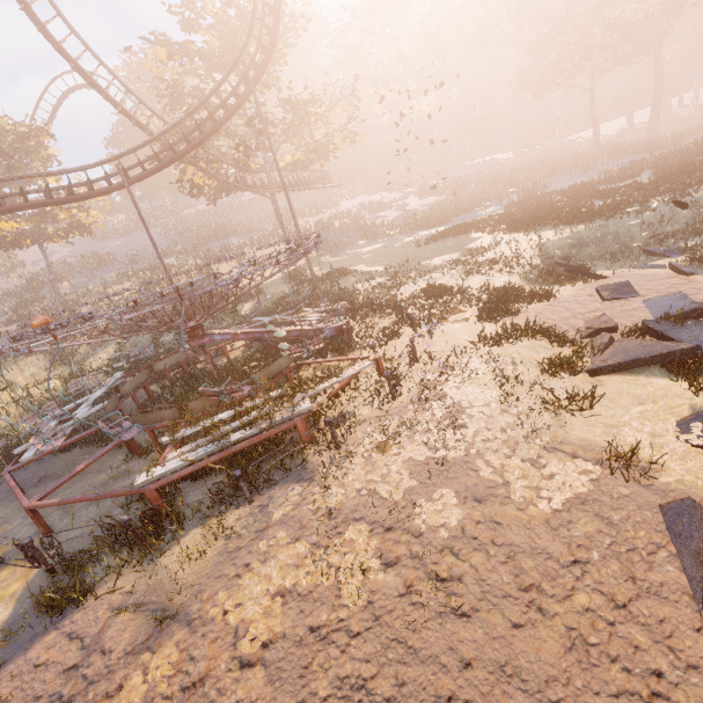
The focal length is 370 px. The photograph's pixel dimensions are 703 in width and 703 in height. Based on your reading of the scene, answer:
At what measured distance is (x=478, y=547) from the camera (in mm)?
4971

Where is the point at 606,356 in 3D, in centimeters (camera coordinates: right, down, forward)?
(571, 10, 824)

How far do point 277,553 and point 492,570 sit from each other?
3120 mm

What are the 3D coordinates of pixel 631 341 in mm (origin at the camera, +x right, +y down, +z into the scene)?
(6447, -242, 8459)

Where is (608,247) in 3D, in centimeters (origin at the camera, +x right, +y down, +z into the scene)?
(1091, -442, 1560)

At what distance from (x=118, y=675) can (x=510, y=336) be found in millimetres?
10157

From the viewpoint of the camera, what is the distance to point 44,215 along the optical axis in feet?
104

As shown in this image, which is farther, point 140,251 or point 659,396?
point 140,251

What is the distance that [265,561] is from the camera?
5.66 meters

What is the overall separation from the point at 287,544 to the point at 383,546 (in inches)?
61.8

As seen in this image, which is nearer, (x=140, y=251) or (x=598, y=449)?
(x=598, y=449)

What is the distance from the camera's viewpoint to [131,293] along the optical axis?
36378 millimetres

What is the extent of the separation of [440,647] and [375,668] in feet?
2.38

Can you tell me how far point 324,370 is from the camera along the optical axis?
37.1 feet

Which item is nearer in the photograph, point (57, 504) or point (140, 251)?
point (57, 504)

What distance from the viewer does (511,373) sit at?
8.70 meters

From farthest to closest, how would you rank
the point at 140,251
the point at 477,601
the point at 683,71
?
the point at 683,71
the point at 140,251
the point at 477,601

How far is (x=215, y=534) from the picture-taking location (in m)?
6.51

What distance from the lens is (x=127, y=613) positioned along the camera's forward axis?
553 cm

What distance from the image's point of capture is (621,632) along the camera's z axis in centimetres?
390

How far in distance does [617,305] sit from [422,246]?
1641 cm

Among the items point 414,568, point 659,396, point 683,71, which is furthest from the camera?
point 683,71

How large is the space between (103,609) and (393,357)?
824 centimetres
